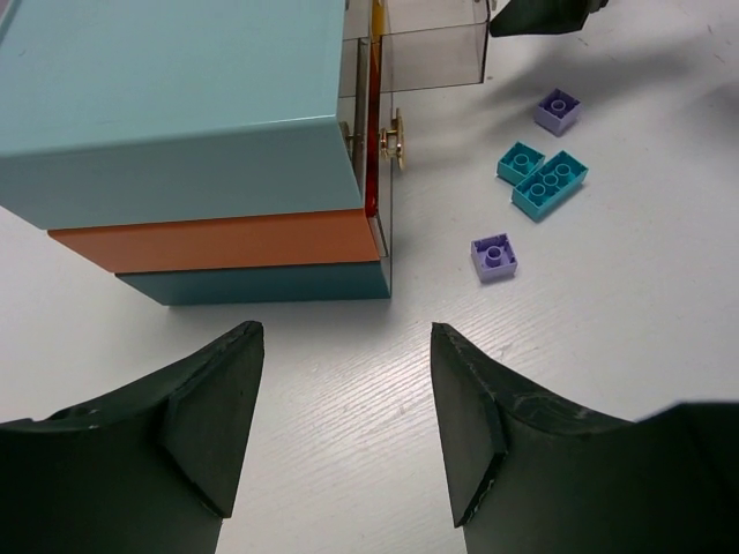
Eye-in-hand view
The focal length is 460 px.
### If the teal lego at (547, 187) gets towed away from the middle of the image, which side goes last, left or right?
left

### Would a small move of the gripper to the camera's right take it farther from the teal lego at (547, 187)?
no

